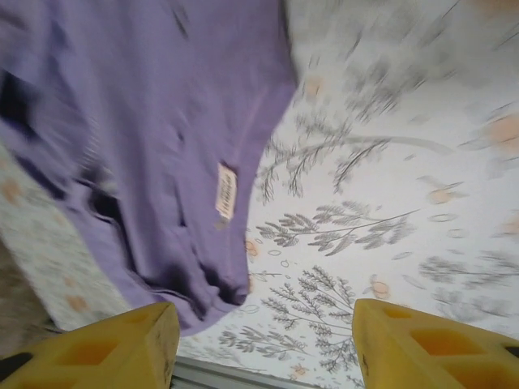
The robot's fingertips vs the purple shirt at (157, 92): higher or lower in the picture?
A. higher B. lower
B.
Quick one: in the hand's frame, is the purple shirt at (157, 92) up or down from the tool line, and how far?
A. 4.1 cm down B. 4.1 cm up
B.
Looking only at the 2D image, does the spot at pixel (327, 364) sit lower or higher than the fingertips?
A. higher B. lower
B.
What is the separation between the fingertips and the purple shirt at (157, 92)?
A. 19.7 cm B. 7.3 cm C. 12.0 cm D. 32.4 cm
A.
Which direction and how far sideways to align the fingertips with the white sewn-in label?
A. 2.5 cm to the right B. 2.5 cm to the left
B.
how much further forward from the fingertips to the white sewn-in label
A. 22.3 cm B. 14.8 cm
B.
